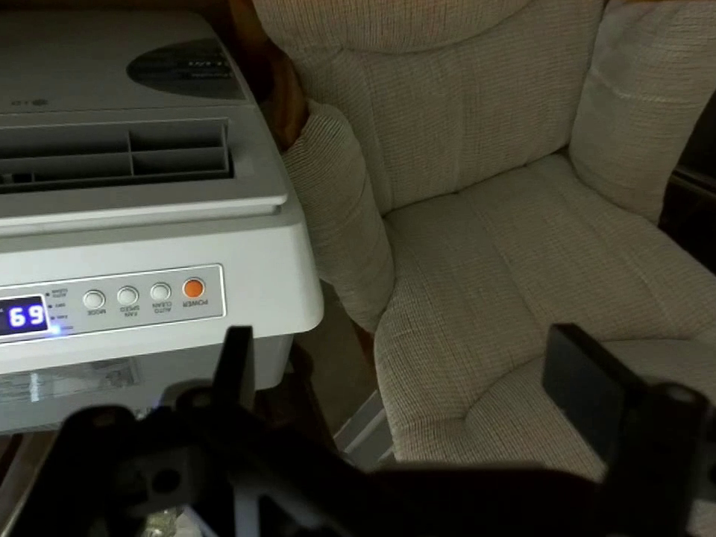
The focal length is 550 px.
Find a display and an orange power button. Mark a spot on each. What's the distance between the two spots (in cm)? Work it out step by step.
Display: at (15, 314), depth ≈ 41.8 cm
Orange power button: at (194, 288), depth ≈ 44.7 cm
Offset in the image plane ≈ 13.2 cm
Depth offset = 44.7 − 41.8 = 2.9 cm
Straight-line distance = √(offset in the image plane² + depth offset²) = √(13.2² + 2.9²) = 13.5 cm
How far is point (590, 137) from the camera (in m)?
0.93
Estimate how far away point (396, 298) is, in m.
0.83
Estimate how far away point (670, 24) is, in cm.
76.1
